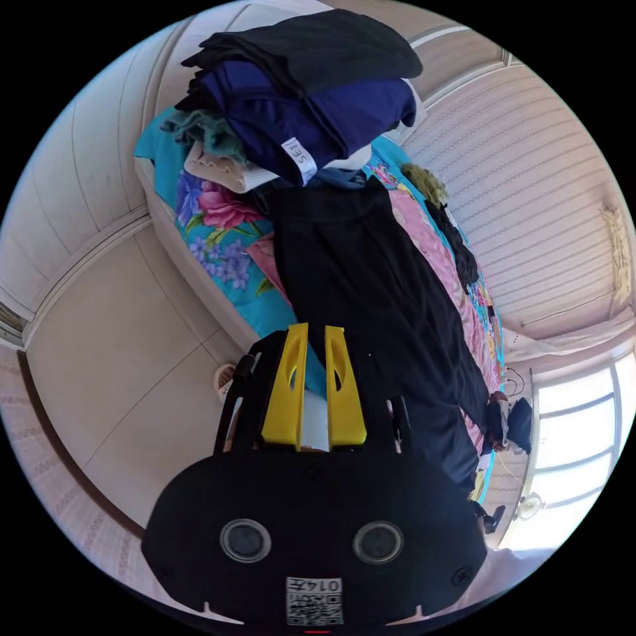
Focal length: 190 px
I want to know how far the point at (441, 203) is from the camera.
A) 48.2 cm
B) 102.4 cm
B) 102.4 cm
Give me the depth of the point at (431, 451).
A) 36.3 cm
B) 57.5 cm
A) 36.3 cm
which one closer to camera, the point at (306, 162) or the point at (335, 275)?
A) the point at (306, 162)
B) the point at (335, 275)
A) the point at (306, 162)
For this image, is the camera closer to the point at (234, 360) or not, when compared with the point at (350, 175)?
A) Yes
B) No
B) No
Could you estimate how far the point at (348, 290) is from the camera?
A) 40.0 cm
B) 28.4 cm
B) 28.4 cm
